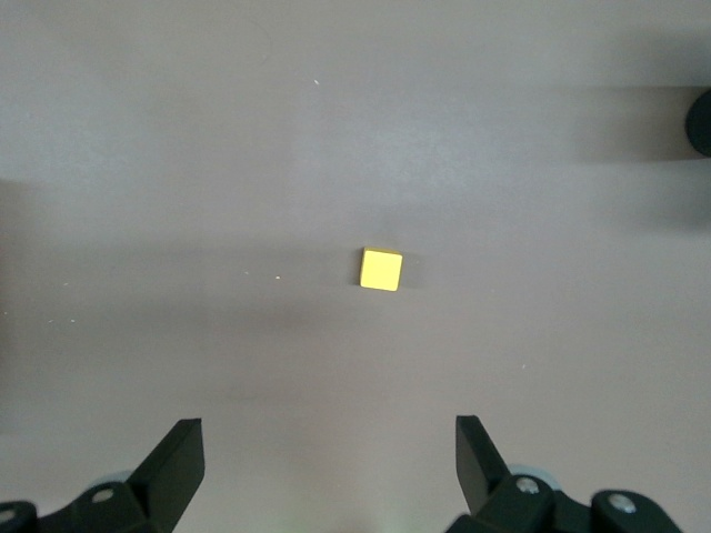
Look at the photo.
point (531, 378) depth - 65 cm
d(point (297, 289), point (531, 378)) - 38 cm
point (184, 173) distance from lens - 60 cm
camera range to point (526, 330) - 64 cm
